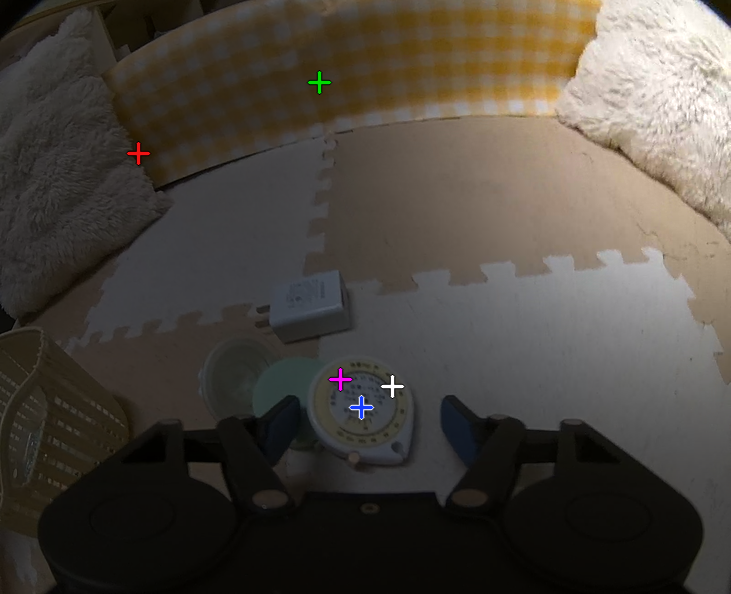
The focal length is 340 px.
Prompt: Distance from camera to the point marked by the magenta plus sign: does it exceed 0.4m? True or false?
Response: false

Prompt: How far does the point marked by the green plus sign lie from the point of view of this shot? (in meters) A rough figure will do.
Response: 0.34m

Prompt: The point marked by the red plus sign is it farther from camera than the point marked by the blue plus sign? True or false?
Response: true

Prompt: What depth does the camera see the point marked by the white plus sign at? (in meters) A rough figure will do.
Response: 0.16m

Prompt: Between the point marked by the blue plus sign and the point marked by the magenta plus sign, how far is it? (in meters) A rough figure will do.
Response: 0.02m

